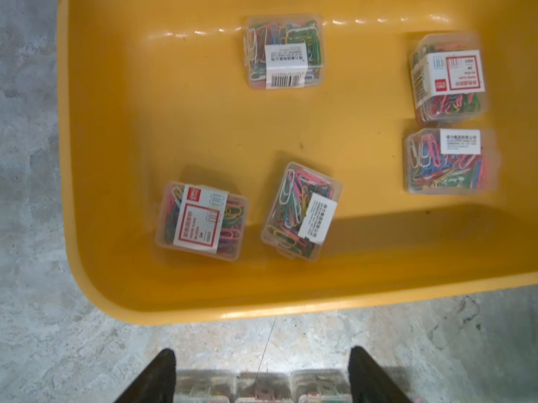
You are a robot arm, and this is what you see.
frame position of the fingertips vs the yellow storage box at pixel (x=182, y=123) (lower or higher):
lower
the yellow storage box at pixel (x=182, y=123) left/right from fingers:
left by 7 centimeters
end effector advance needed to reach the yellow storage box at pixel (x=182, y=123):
18 centimeters
